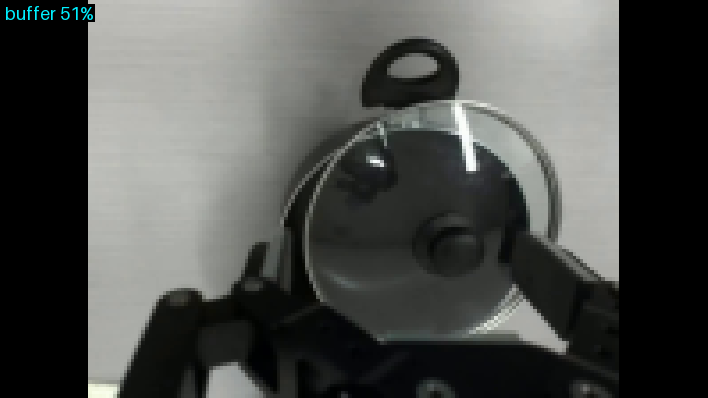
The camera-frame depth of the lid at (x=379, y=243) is 37.5 centimetres.
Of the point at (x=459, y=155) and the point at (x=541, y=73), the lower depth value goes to the point at (x=459, y=155).
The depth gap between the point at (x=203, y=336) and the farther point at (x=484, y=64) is 35.9 centimetres.
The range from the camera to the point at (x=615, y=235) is 54.3 centimetres.
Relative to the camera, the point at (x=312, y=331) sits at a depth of 9.0 centimetres.
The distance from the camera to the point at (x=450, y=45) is 45.1 centimetres.
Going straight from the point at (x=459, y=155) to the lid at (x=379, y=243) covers 10.6 centimetres.
